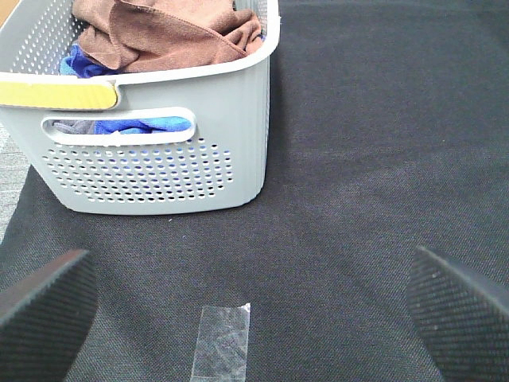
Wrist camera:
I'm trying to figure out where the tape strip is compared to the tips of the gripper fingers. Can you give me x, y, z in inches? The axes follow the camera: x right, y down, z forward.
(-1.0, 4.5, 8.7)
